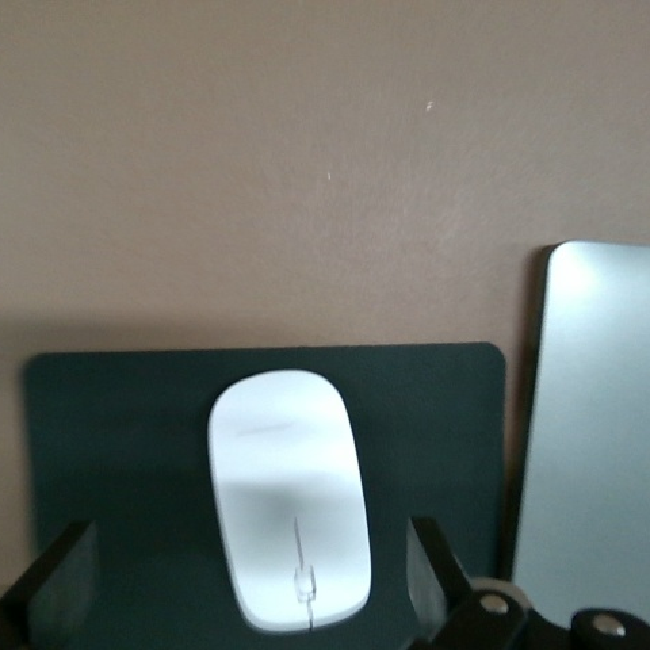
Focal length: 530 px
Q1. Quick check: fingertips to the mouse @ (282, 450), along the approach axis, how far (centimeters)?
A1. I'd say 5.0 centimeters.

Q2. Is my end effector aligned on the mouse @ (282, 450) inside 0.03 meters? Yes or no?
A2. Yes

